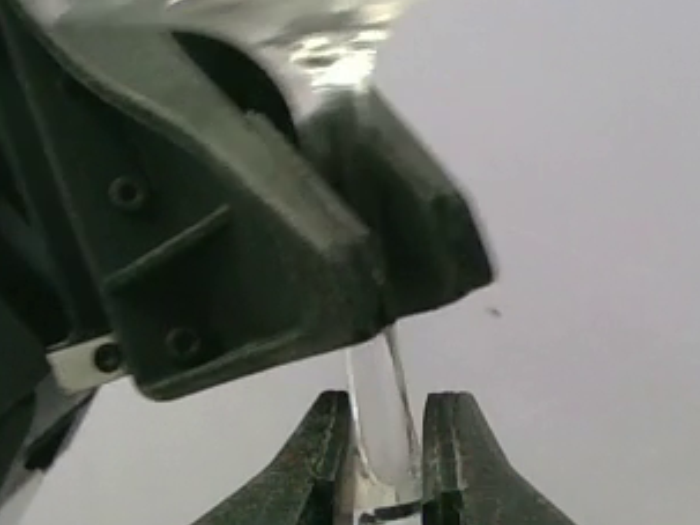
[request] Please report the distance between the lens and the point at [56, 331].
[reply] 0.265 m
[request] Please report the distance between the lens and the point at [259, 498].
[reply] 0.099 m
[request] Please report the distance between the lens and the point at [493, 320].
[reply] 0.629 m
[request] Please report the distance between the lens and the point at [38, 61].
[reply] 0.173 m
